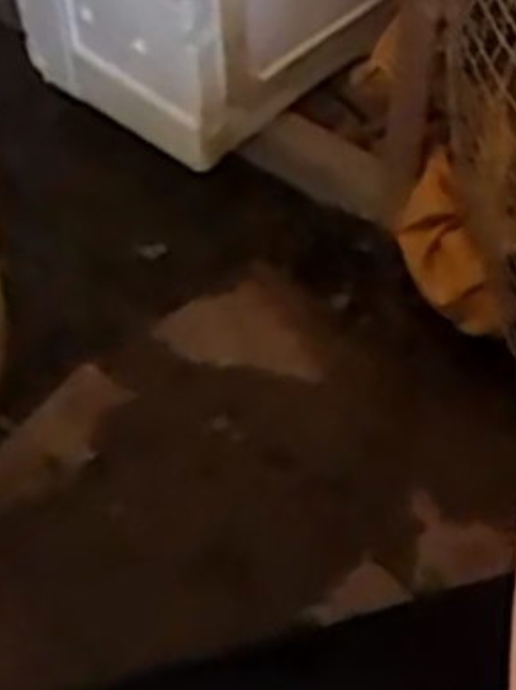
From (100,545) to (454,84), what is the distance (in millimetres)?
457

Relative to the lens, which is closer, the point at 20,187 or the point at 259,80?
the point at 259,80

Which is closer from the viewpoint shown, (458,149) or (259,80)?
(458,149)

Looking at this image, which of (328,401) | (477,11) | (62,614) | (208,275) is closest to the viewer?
(477,11)

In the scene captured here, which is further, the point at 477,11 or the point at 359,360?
the point at 359,360

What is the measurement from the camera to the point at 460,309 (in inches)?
41.96

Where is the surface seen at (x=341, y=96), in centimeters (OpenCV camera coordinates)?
(9.1, -27.2, 137.1)

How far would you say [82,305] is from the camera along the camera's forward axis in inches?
49.70

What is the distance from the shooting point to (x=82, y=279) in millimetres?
1285

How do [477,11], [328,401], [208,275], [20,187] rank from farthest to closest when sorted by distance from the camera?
[20,187] → [208,275] → [328,401] → [477,11]

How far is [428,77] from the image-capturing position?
40.45 inches

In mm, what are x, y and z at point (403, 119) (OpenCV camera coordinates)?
(124, -193, 1068)

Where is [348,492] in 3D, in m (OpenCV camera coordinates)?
(0.075, 0.120, 1.054)

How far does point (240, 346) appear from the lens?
1.14m

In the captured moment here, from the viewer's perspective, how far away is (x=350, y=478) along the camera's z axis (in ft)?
3.48

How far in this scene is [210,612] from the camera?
99.8cm

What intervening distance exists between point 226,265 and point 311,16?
0.25 meters

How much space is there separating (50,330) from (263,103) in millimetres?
299

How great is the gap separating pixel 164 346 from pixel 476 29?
443 mm

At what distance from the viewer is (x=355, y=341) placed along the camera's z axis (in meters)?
1.13

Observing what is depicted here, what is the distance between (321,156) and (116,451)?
14.08 inches

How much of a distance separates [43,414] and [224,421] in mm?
152

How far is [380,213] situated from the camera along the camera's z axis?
3.842ft
